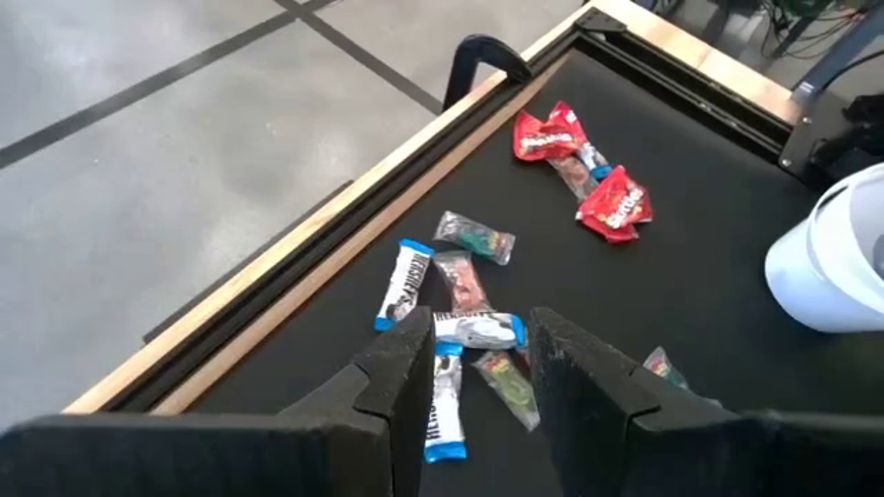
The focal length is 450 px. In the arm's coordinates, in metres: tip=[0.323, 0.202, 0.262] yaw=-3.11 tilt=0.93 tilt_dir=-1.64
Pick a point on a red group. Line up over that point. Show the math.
Red group: at (615, 206)
Going straight down, the gripper lands at: (413, 472)
Offset right in the image ≈ 0.203 m
Offset up in the image ≈ 0.256 m
Image right, in the arm's axes = (cos(yaw), sin(yaw)) = (cos(-3.11), sin(-3.11)) = (-1.000, -0.032)
Image up, in the arm's axes = (-sin(yaw), cos(yaw)) = (0.032, -1.000)
Move = offset right × image right + offset up × image up = 0.203 × (-1.000, -0.032) + 0.256 × (0.032, -1.000) = (-0.195, -0.262) m
Target = tip + move = (0.323, 0.202) + (-0.195, -0.262) = (0.128, -0.060) m
Length of the move = √((-0.195)² + (-0.262)²) = 0.327 m
Lined up before moving (within 0.02 m)? 0.327 ≥ 0.02, so no
